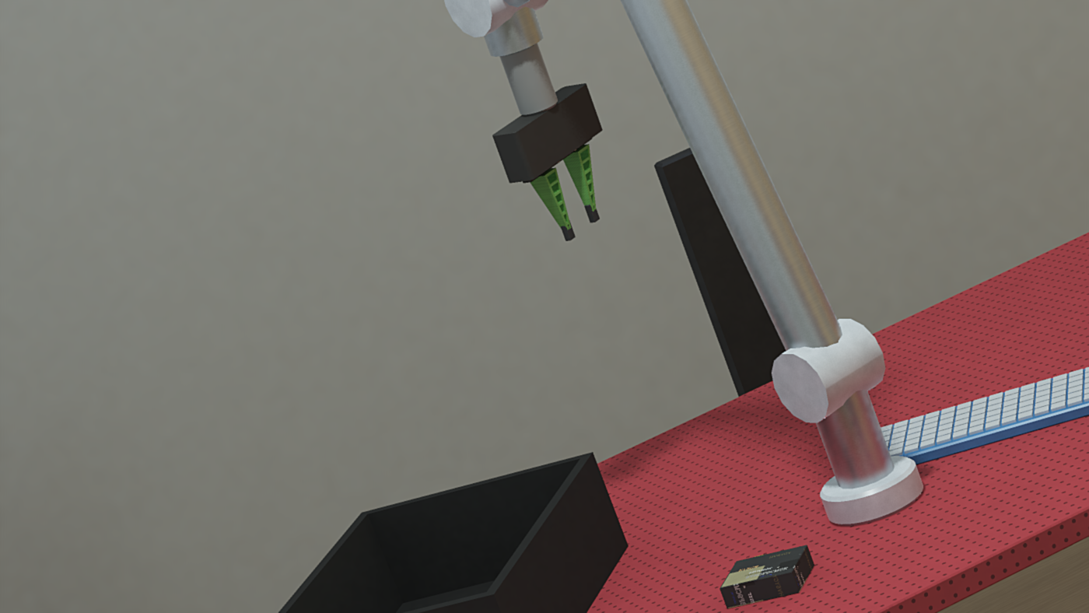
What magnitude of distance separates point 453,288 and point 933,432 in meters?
2.350

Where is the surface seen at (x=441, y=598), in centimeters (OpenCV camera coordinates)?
(-12.0, 34.0, 381.0)

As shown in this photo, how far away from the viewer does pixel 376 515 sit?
3817 millimetres

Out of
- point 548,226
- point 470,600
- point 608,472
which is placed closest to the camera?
point 470,600

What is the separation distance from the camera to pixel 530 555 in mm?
3481

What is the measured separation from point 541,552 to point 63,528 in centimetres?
280.4

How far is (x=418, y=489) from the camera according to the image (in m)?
6.073

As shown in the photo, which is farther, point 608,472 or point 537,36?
point 608,472

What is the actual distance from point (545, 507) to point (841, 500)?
0.388 m

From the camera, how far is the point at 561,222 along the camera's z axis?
3.748m

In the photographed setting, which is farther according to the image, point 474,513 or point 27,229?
point 27,229

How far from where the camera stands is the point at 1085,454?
349.2cm

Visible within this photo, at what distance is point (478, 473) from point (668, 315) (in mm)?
469

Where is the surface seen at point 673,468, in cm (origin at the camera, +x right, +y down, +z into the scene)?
(15.7, 19.7, 397.8)

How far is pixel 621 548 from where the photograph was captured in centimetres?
373.2

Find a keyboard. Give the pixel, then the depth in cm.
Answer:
[991, 418], 366.4 cm

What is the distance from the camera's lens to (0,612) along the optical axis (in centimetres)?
622.2

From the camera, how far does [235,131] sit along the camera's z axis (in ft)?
19.414
